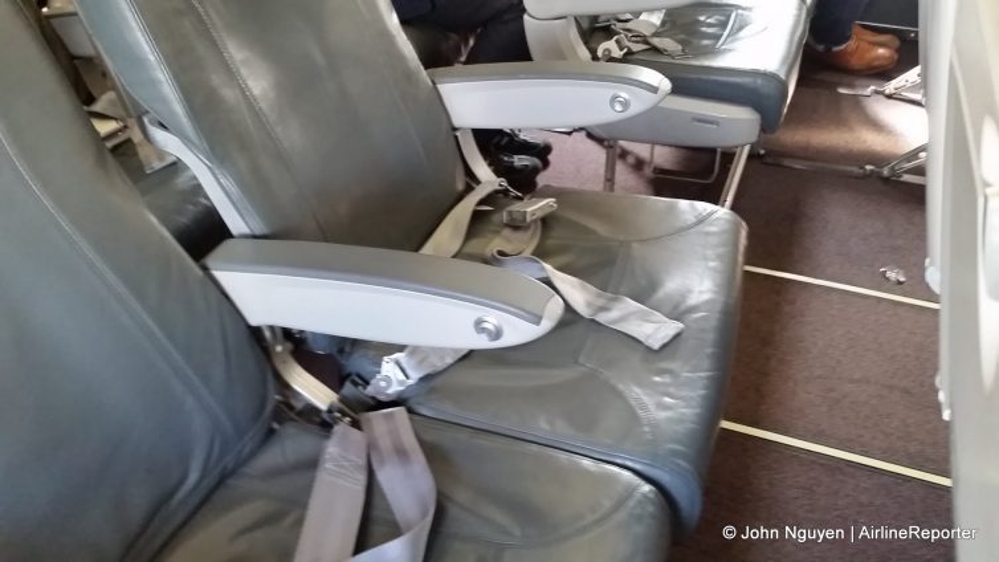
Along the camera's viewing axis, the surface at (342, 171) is 150.4 cm out.
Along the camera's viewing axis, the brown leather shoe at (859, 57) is 300.0 cm out.
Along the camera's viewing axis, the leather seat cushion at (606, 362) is 141.0 cm out.
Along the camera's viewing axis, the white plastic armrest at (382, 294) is 128.0 cm out.
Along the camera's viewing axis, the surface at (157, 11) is 131.9 cm out.
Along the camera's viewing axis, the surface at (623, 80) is 160.0 cm out.
